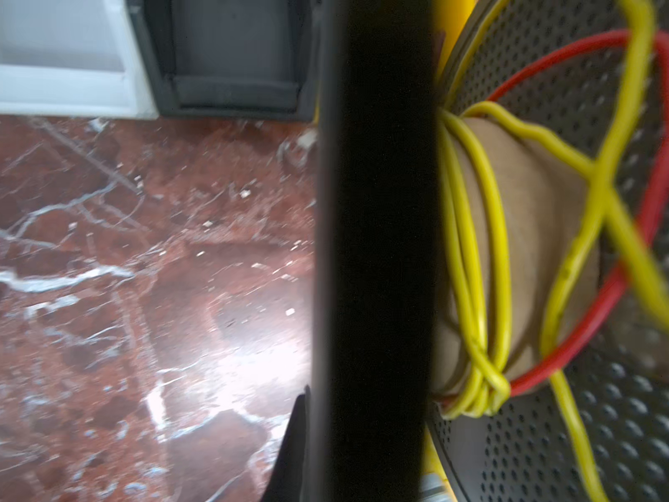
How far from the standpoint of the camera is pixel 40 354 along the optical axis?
218mm

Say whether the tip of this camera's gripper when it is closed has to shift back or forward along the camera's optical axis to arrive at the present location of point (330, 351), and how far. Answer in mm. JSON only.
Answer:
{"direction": "back", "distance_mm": 33}

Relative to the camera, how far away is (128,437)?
24.2 centimetres

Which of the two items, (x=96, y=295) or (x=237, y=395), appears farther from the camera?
(x=237, y=395)

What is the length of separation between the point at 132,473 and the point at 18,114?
29.2cm

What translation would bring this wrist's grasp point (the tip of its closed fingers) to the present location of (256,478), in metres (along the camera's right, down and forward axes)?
(-0.074, 0.162, 0.184)

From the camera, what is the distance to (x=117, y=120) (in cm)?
22.2

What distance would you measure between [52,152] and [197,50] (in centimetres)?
13.8

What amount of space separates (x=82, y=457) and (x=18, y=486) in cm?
4.8

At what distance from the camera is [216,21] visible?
236mm

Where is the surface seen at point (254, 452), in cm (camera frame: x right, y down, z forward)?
(-8.0, 18.6, 27.6)

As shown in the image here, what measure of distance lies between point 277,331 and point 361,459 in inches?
8.56

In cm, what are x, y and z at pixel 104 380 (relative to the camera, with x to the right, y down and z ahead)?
(-19.8, 10.4, 23.3)

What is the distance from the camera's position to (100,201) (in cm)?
22.3

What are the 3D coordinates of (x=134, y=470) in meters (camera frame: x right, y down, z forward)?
(-0.180, 0.184, 0.245)

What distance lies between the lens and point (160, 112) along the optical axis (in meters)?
0.20

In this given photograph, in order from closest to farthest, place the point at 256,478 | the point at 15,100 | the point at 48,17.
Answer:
the point at 15,100, the point at 48,17, the point at 256,478

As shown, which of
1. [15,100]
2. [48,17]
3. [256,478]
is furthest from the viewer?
[256,478]

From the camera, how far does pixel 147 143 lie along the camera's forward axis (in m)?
0.23

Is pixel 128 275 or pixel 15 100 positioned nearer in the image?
pixel 15 100

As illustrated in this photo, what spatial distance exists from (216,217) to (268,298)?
8.4 centimetres

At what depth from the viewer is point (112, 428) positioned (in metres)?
0.24

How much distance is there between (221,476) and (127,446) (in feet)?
0.29

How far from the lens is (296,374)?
0.28 meters

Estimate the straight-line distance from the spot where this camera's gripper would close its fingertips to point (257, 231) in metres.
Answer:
0.19

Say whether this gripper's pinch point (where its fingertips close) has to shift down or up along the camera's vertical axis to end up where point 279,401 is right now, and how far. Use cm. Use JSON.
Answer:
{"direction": "down", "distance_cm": 9.0}
